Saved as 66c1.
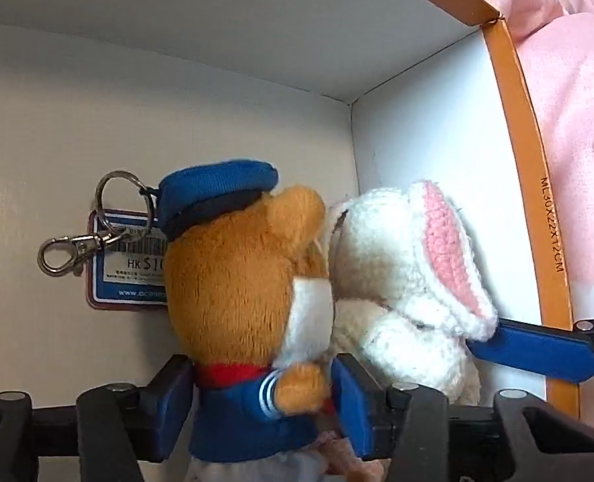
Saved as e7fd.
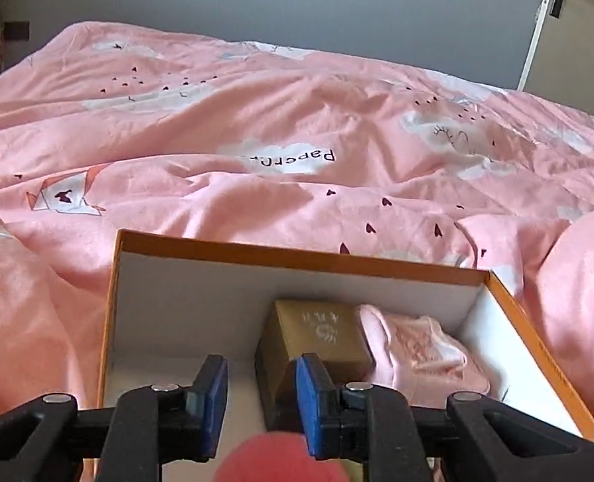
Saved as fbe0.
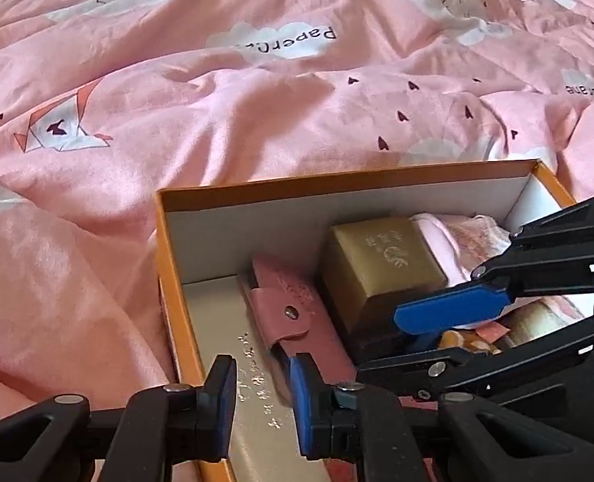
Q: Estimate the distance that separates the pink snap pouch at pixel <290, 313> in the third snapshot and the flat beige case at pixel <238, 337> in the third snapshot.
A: Around 3.6 centimeters.
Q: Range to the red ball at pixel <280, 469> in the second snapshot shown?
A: Maybe 25.6 centimeters.
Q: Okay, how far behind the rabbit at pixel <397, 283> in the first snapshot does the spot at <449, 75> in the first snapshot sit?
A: The spot at <449, 75> in the first snapshot is farther by 4.9 centimeters.
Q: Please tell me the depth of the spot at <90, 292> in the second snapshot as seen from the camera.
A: Maybe 39.7 centimeters.
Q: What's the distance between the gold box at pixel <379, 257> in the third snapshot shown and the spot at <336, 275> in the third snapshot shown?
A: They're about 3.3 centimeters apart.
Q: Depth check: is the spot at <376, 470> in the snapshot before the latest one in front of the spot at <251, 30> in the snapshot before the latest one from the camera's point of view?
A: yes
